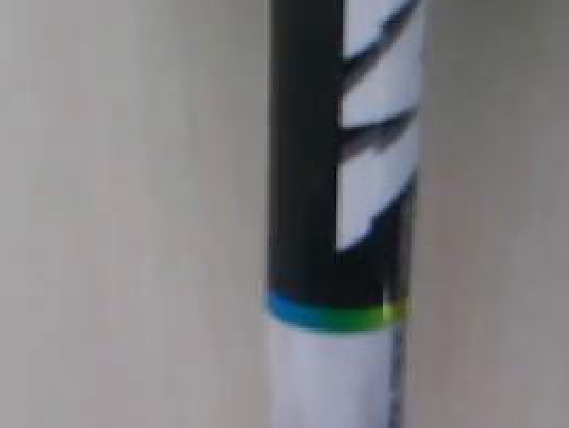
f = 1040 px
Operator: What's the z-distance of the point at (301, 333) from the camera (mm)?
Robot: 96 mm.
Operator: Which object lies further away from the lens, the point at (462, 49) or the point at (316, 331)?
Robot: The point at (462, 49).
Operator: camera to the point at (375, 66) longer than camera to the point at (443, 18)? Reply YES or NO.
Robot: NO.
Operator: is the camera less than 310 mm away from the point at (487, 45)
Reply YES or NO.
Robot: YES.
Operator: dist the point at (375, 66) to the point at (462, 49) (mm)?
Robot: 49 mm.
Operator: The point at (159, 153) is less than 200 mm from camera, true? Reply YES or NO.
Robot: YES.
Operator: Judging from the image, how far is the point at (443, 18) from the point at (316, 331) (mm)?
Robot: 54 mm.
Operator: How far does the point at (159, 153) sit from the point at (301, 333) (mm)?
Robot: 50 mm.
